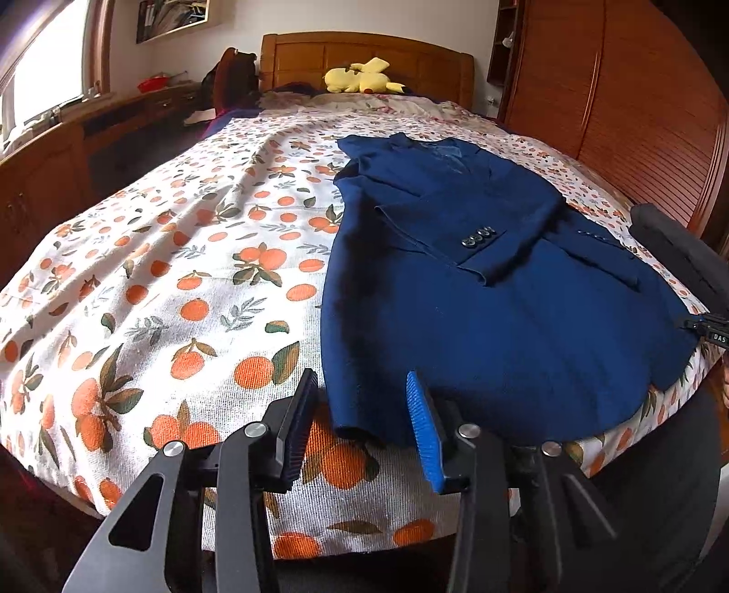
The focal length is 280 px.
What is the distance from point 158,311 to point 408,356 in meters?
0.17

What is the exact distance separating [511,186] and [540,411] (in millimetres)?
486

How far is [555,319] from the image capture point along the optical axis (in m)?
0.19

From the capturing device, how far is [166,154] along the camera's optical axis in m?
0.83

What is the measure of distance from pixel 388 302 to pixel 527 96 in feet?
6.05

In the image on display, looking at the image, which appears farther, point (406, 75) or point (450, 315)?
point (406, 75)

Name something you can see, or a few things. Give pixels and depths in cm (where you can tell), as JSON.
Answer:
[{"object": "headboard", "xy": [364, 59]}, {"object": "bed", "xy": [182, 283], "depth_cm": 18.4}]

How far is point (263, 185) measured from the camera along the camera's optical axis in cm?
34.6

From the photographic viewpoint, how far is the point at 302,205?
31.4 centimetres

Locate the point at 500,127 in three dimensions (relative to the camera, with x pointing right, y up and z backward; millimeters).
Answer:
(816, 1071, -1268)

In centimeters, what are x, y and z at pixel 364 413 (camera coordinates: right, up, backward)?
(0.1, -4.1, -10.3)

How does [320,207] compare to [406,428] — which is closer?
[406,428]

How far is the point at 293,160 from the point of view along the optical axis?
1.405 feet

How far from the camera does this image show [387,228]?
266 millimetres

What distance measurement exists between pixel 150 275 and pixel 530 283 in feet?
1.11

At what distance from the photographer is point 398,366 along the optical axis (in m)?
0.14

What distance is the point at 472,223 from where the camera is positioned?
0.933ft

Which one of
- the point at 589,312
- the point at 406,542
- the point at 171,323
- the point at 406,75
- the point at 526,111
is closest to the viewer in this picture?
the point at 406,542
